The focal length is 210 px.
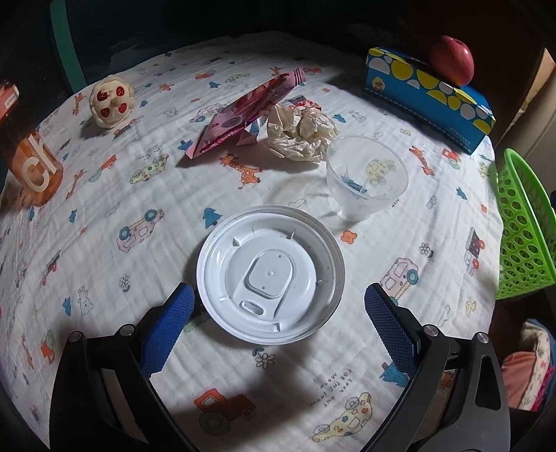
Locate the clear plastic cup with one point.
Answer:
[365,177]

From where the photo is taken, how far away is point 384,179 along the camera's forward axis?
16.4 cm

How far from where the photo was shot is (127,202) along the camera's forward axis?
172mm

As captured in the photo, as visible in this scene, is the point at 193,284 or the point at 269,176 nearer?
the point at 193,284

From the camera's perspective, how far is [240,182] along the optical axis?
18.6 centimetres

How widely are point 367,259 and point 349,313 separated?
0.147 ft

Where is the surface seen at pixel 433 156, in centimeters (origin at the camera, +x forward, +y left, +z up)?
(21.9, -20.2, 9.0)

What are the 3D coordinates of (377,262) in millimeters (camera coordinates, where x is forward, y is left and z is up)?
(153, -76, -30)

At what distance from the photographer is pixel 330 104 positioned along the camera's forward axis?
25.9 centimetres

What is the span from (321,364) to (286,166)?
0.554 ft

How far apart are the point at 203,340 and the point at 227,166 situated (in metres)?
0.15

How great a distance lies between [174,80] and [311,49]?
34.7 cm

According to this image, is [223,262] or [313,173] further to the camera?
[313,173]

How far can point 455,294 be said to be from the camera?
0.439 feet

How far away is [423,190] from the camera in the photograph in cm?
19.0

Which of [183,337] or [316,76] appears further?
[316,76]

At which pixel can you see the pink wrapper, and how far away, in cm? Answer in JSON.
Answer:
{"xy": [243, 115], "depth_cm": 17.7}

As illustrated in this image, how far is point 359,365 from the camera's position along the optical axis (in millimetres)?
116

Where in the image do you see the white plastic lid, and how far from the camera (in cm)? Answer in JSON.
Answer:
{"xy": [271, 275], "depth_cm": 14.4}

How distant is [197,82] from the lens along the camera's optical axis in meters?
0.30

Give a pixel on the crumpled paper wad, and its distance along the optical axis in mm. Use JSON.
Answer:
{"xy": [302, 134], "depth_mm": 174}
